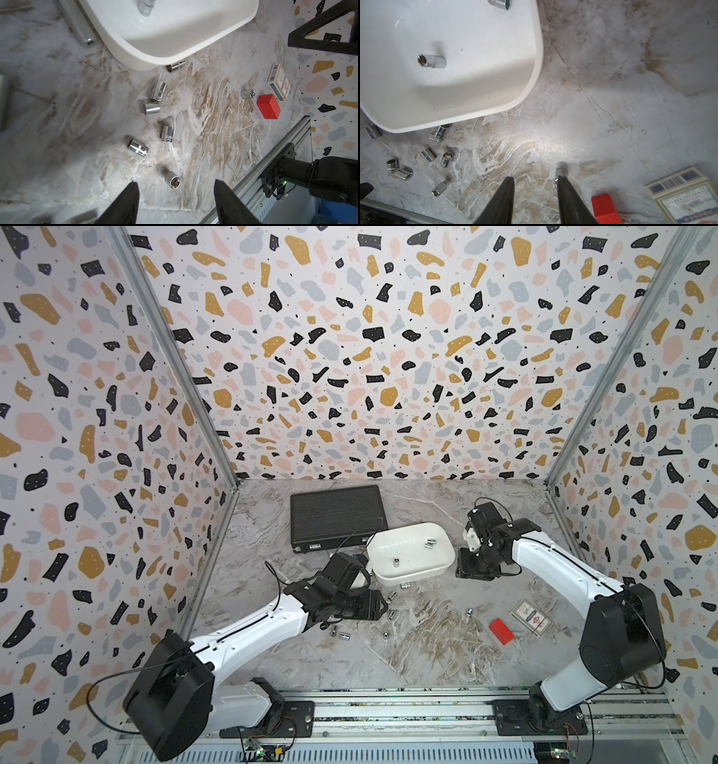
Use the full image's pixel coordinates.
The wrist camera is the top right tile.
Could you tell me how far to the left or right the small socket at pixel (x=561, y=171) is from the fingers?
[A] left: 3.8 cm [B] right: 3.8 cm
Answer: B
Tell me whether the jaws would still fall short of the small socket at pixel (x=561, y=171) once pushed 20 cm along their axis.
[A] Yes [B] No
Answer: B
